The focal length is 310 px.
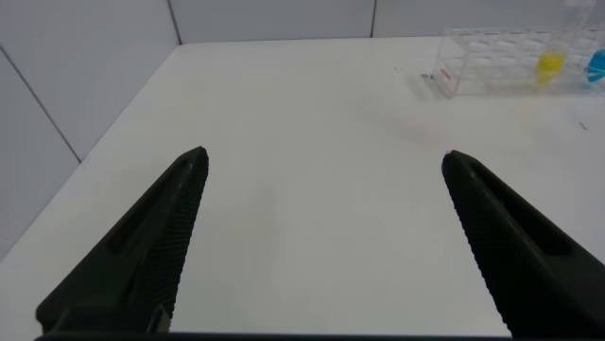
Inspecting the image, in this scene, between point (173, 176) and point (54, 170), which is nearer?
point (173, 176)

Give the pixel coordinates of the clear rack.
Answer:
[482,62]

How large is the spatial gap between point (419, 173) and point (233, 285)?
0.704 feet

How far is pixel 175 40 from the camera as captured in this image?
59.5 cm

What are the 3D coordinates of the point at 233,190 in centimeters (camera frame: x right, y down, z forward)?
(-6.4, 2.2, 31.2)

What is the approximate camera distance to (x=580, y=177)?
12.07 inches

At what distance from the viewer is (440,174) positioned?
1.065ft

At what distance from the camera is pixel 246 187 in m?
0.32

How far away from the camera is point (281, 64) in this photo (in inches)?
20.44

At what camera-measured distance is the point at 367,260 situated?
9.85 inches

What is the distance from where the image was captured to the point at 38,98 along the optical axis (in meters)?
0.30

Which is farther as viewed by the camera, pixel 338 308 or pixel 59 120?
pixel 59 120

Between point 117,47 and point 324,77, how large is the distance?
0.983 feet

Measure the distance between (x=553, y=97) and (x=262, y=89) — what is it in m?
0.41

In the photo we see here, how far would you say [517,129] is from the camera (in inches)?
14.40

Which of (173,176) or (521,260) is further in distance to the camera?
(173,176)

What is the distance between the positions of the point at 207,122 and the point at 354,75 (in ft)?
0.78

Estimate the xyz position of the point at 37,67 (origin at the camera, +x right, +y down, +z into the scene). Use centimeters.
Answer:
(-25.6, -10.0, 29.8)
